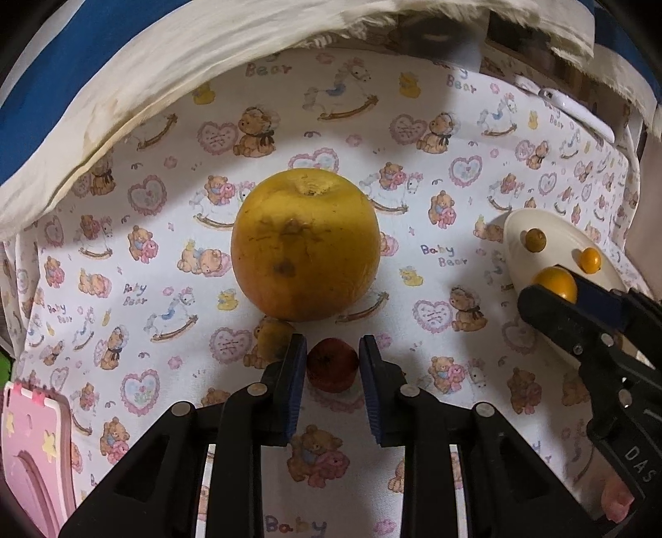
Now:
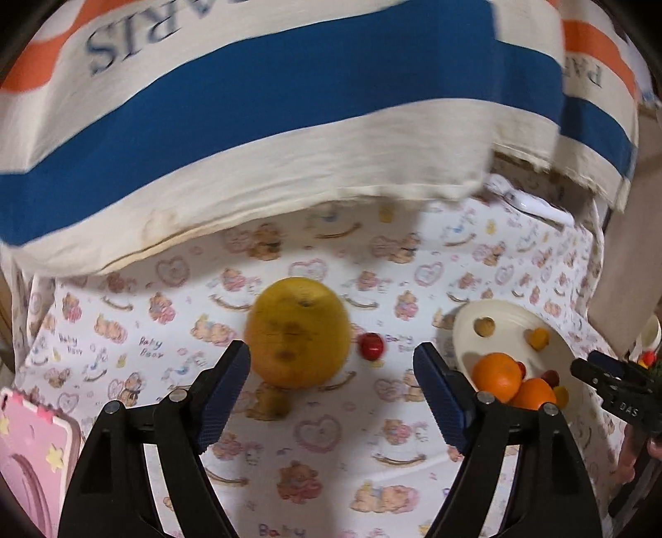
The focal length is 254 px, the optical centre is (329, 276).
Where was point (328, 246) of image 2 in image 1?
[337, 131]
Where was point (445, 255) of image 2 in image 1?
[484, 148]
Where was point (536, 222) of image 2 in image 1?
[577, 126]
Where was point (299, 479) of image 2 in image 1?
[316, 451]
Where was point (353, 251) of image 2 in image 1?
[371, 137]
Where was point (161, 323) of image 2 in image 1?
[143, 262]
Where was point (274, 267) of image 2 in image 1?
[270, 165]
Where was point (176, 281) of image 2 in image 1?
[153, 207]
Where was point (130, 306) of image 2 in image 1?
[109, 251]
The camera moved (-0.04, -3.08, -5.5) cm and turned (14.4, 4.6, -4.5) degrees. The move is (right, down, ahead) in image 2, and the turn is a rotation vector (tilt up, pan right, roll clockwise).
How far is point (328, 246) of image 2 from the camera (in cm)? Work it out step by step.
Same point in image 1: (337, 131)
Lens distortion: too large to triangulate
Depth ≈ 22.5 cm
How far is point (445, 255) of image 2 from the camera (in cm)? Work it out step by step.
Same point in image 1: (484, 148)
Lens distortion: too large to triangulate
Depth ≈ 25.4 cm
